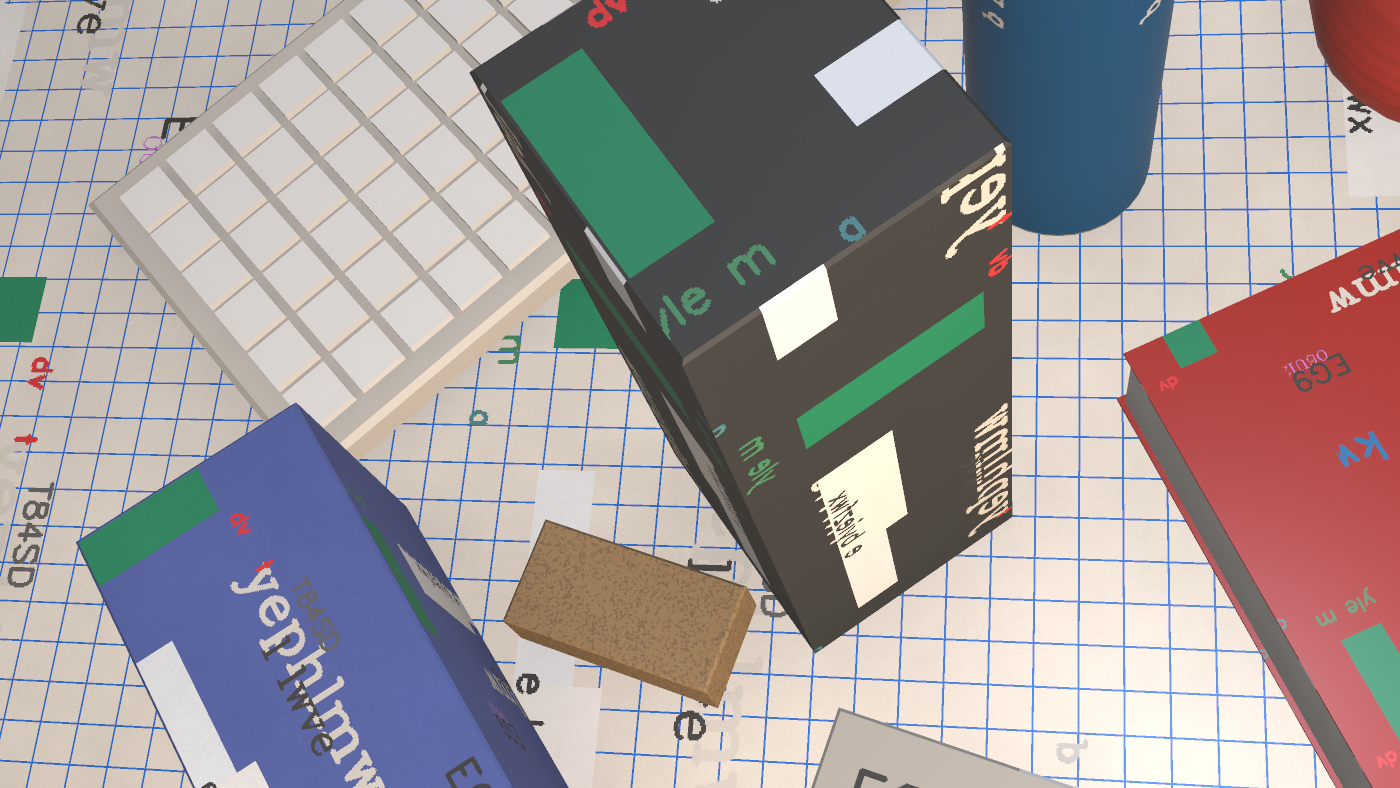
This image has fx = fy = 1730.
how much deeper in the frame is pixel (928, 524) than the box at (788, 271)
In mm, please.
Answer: 154 millimeters
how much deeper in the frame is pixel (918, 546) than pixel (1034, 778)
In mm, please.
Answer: 67 millimeters
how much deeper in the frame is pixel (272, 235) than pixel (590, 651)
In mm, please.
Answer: 71 millimeters
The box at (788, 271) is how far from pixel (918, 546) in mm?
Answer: 181 millimeters
